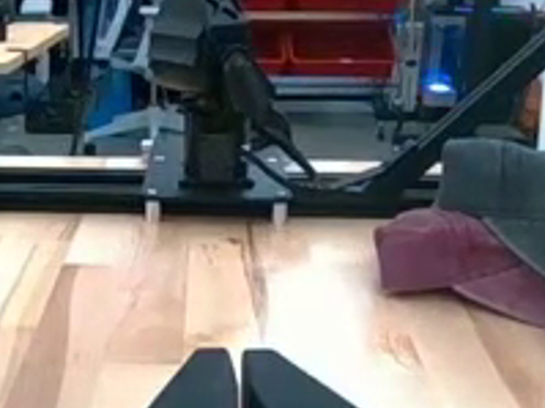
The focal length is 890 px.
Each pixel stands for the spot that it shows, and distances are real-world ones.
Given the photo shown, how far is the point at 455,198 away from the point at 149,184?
270mm

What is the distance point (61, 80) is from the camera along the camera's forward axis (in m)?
3.090

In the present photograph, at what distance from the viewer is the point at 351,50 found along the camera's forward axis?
4850 millimetres

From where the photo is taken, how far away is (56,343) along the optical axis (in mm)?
522

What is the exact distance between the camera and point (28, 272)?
2.062 ft

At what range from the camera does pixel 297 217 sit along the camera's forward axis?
0.775m

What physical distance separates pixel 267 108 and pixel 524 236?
0.841ft

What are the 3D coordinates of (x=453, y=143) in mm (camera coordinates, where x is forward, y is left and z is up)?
(649, -125, 42)

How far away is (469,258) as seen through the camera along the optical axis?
60.9 centimetres

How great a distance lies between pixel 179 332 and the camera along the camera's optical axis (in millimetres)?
549

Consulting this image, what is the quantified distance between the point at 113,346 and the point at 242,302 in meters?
0.104

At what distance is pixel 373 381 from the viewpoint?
503 mm

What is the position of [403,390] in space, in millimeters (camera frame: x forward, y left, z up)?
(498, -71, -103)

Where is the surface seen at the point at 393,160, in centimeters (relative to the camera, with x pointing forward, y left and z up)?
(78.8, -10.1, 3.7)

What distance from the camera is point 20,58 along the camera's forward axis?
202.0cm

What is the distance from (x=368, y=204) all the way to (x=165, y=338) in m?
0.298
